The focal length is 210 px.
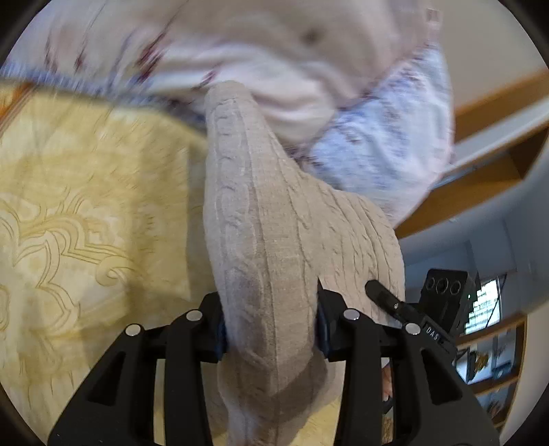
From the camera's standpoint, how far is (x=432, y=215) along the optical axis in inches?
54.45

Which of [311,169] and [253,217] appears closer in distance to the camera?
[253,217]

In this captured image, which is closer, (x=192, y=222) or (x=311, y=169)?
(x=192, y=222)

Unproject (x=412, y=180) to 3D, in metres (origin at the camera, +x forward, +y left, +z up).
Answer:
(0.333, -0.265, 0.084)

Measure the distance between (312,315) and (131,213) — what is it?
0.406 ft

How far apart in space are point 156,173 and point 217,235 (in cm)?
8.9

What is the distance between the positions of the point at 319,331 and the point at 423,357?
0.152 feet

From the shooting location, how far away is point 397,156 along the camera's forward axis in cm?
28.6

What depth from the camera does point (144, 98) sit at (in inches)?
5.36

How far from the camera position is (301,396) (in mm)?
72

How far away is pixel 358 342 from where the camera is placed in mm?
61

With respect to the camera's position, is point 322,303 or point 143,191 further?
point 143,191

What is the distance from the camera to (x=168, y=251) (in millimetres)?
124

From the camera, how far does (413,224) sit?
1495 mm

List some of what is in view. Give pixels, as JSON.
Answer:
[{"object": "yellow bedspread", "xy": [86, 206]}]

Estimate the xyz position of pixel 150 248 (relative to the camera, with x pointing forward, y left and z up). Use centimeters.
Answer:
(11.6, 7.7, -1.5)

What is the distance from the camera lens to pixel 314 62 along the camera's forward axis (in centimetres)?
16.0

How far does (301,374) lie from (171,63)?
0.691 ft
